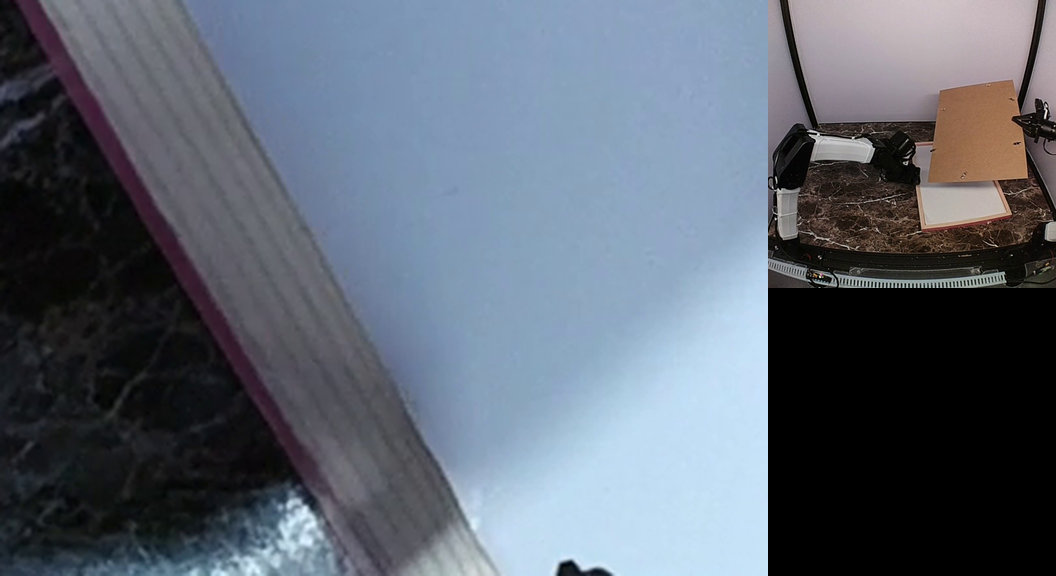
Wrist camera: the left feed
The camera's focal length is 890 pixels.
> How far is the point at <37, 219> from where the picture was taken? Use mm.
109
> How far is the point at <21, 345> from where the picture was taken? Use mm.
111
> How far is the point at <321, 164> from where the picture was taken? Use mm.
121
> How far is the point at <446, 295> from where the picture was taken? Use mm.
132
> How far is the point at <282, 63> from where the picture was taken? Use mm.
117
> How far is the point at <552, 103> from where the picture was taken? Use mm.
136
